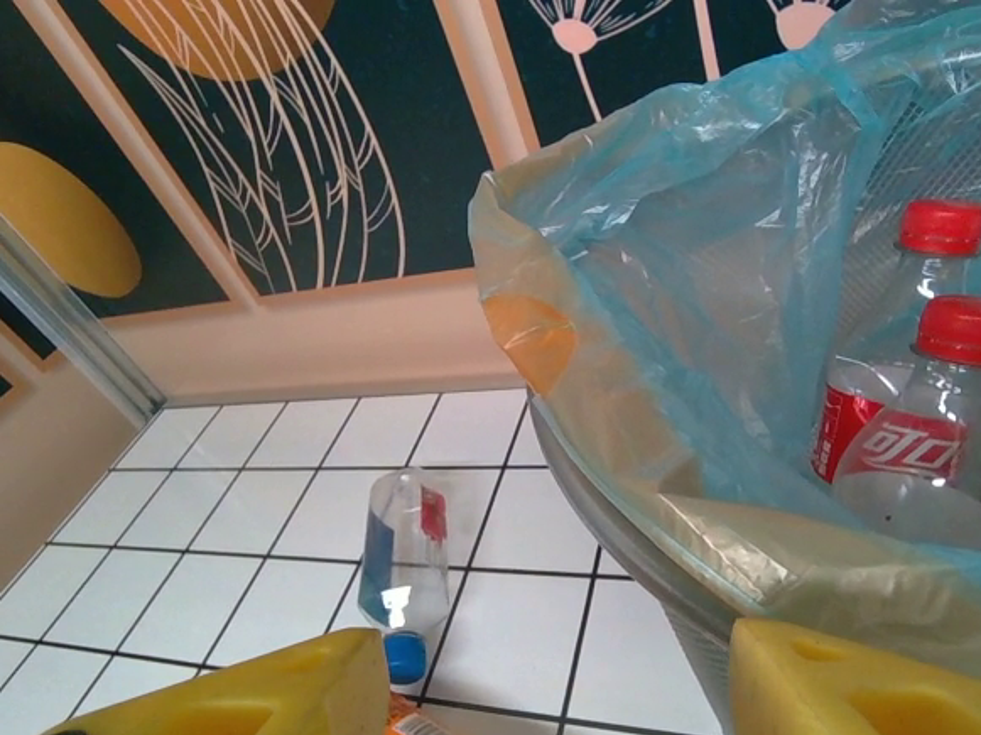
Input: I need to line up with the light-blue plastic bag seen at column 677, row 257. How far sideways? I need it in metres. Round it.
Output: 0.05 m right
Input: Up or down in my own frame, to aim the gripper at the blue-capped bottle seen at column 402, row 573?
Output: down
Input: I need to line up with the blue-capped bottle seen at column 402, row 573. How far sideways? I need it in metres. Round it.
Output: 0.10 m left
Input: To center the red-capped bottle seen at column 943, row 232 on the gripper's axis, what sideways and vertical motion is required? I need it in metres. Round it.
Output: 0.15 m right, then 0.02 m up
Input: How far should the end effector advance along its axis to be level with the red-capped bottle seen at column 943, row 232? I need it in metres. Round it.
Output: 0.19 m
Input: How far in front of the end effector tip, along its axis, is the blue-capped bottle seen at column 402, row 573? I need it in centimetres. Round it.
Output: 29 cm
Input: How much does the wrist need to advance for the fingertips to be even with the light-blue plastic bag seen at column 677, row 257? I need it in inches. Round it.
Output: 7 in
